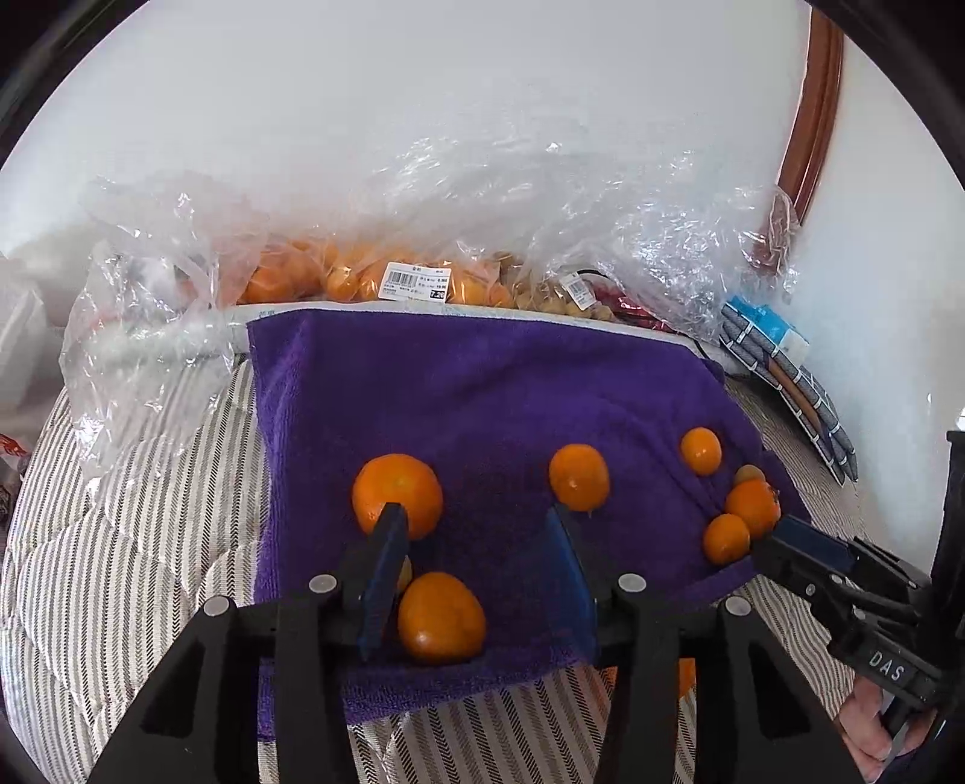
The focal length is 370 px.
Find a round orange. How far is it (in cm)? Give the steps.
Pixel: (578, 469)
Edges: (579, 444), (579, 511)
Span in pixels = 511 - 444 = 67 px
Physical span ~ 3.5 cm
Distance from the camera = focal length * physical span / span in pixels = 370 * 3.5 / 67 = 19.3 cm
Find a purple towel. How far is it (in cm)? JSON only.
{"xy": [480, 398], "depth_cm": 23.6}
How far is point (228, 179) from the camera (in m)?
0.239
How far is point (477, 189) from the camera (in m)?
0.313
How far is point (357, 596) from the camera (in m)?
0.074
